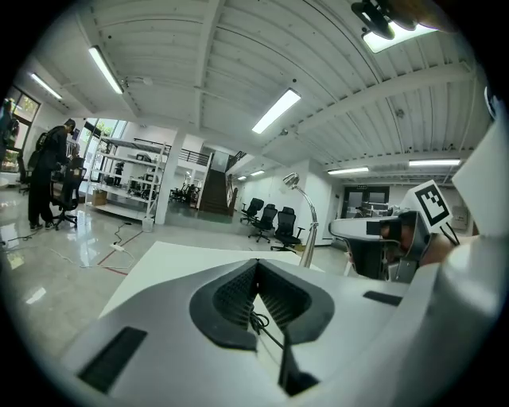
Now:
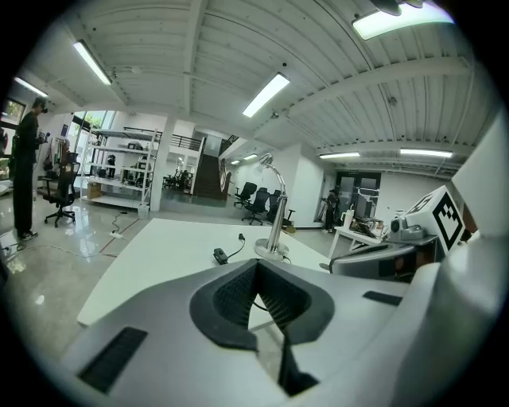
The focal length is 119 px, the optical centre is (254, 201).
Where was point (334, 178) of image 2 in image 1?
[342, 193]
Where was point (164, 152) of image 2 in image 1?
[172, 165]
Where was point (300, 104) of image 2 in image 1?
[309, 120]
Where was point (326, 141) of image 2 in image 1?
[334, 157]
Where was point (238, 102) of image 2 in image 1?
[248, 119]
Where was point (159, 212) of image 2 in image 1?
[164, 226]
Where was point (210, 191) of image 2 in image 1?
[216, 207]
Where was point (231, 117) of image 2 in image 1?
[239, 133]
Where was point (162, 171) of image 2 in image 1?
[169, 184]
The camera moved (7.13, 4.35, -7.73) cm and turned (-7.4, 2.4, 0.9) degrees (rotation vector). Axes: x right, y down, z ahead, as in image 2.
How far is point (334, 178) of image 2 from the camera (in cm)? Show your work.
Match in image 1: (342, 193)
Lens distortion: too large to triangulate
Depth by eye ≈ 441.4 cm
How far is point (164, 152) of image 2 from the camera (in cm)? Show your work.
Match in image 1: (172, 165)
Lens distortion: too large to triangulate
Depth by eye ≈ 247.8 cm
